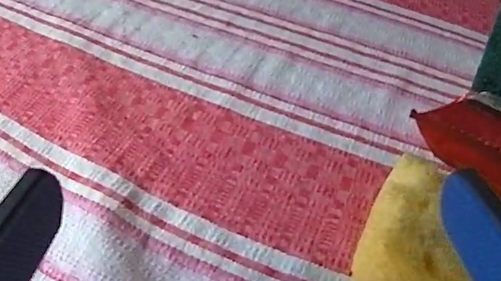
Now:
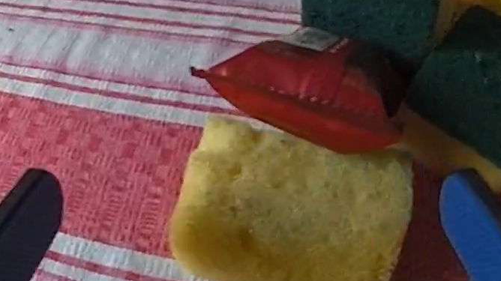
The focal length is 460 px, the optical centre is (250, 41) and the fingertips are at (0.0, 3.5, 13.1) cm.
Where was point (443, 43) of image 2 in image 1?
out of view
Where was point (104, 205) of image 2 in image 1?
[286, 217]
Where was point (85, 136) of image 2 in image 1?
[271, 151]
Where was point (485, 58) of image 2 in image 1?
out of view
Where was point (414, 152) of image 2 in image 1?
out of view
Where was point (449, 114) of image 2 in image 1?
out of view
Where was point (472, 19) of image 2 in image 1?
out of view
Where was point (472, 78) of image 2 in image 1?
out of view
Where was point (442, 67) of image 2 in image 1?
out of view
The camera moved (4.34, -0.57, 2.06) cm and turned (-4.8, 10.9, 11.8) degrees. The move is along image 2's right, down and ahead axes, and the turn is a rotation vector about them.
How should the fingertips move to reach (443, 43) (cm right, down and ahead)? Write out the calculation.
Same point in image 1: out of view, so can't triangulate
Depth by eye ≈ 16.0 cm
Right of the camera ≈ 7.2 cm
Down from the camera ≈ 0.1 cm
Offset = (right, down, depth) - fingertips = (7.2, 0.1, 16.0) - (0.0, 3.5, 13.1) = (7.2, -3.4, 2.9) cm
Is that point where the fingertips would close? no
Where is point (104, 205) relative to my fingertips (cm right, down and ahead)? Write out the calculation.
Same point in image 1: (286, 217)
Lens distortion: too large to triangulate
Depth by eye ≈ 14.2 cm
Right of the camera ≈ -4.9 cm
Down from the camera ≈ 5.5 cm
Offset = (right, down, depth) - fingertips = (-4.9, 5.5, 14.2) - (0.0, 3.5, 13.1) = (-4.9, 2.0, 1.1) cm
Is that point where the fingertips would close? no
